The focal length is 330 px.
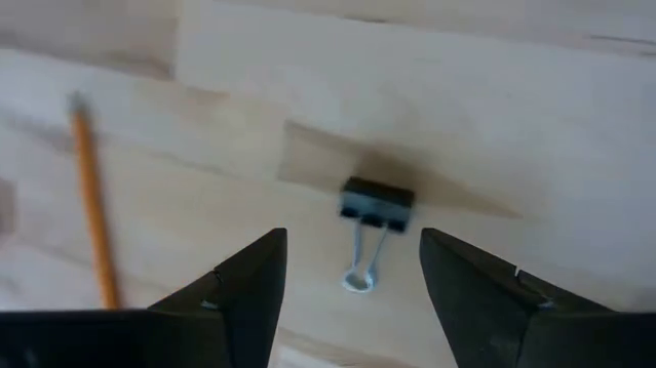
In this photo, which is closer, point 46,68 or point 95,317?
point 95,317

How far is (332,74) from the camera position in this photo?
164mm

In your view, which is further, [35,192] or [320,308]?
[35,192]

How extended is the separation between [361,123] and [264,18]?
2.85 inches

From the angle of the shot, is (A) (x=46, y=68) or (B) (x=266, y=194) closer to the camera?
(B) (x=266, y=194)

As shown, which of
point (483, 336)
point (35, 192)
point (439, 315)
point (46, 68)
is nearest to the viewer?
point (483, 336)

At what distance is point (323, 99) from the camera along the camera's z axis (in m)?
0.167

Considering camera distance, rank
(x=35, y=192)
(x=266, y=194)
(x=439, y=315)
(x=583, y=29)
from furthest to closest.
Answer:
(x=35, y=192), (x=266, y=194), (x=583, y=29), (x=439, y=315)

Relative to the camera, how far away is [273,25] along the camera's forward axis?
0.549 ft

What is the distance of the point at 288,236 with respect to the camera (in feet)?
0.602

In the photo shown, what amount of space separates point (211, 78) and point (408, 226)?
130 mm

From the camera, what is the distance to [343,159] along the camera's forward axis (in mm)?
169

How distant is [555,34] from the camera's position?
5.45 inches

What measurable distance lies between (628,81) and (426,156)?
85 mm

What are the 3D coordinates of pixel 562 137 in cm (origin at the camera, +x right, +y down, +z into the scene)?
(10.2, -2.0, 14.4)

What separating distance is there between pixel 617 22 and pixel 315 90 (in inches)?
5.06

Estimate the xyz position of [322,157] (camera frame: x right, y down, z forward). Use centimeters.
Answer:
(-0.3, -1.4, 17.2)

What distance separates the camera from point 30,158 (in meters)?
0.222

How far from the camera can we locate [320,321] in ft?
0.614

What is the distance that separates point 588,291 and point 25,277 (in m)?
0.356

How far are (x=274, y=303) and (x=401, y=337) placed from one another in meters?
0.115

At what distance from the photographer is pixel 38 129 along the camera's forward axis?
21.6cm

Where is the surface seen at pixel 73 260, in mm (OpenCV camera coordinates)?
(-176, 53, 228)
